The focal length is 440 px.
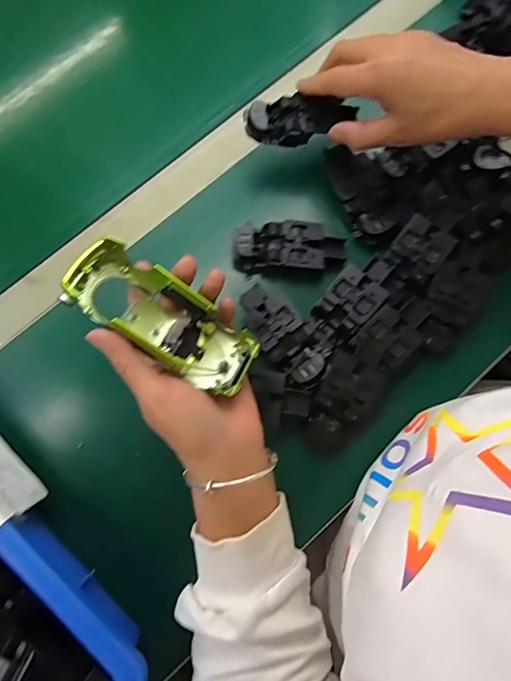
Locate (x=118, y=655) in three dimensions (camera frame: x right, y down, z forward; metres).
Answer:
(-0.087, 0.199, 0.277)

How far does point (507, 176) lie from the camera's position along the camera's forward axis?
1.307ft

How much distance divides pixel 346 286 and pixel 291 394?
0.105 m

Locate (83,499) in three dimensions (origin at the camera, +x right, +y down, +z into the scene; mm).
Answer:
(-150, 140, 385)

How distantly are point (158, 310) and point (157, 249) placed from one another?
0.177 metres

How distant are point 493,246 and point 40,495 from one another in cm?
43.5

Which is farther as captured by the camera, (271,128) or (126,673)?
(271,128)

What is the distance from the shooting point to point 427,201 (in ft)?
1.278

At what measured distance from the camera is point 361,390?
363 mm

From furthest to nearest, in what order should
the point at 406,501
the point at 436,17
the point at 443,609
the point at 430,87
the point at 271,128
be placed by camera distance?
the point at 436,17
the point at 271,128
the point at 430,87
the point at 406,501
the point at 443,609

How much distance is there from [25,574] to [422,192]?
427 millimetres

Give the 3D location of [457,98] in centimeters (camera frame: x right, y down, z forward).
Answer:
(13.9, -16.7, 30.3)

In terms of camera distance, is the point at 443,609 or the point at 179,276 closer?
the point at 443,609

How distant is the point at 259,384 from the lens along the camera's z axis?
0.358 meters

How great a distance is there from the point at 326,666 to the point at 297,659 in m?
0.040

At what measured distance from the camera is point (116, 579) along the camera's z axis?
0.360 metres

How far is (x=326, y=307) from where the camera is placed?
380 mm

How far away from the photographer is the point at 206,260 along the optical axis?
1.642 ft

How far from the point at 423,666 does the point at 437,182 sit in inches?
14.29

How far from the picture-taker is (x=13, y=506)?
309 mm

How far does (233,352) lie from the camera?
0.324m

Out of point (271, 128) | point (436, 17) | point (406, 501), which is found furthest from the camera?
point (436, 17)

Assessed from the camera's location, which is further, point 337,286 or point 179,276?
point 337,286
